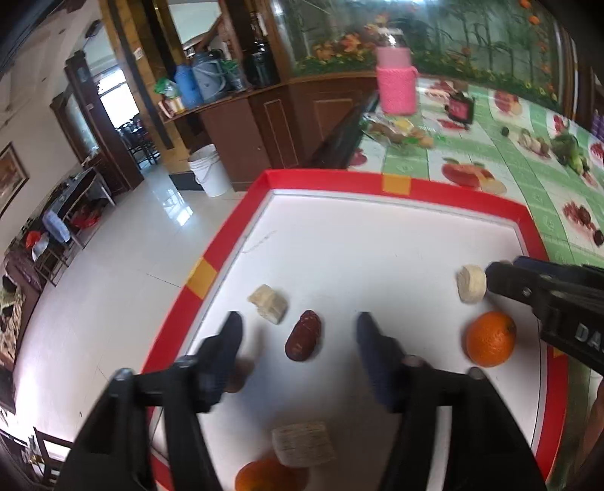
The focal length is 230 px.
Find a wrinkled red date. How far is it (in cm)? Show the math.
Location: (302, 340)
Edge pixels: (292, 330), (317, 343)
Size in the image = √((317 - 292)² + (343 - 330)²) = 28 px
Physical size ≈ 1.6 cm
Distance from the camera = focal length × physical size / size in the image = 230 × 1.6 / 28 = 13.1 cm
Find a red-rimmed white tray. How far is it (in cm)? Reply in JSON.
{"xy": [344, 244], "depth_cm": 17.5}
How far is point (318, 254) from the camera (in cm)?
17.4
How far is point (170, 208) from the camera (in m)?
1.87
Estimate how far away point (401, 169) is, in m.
0.25
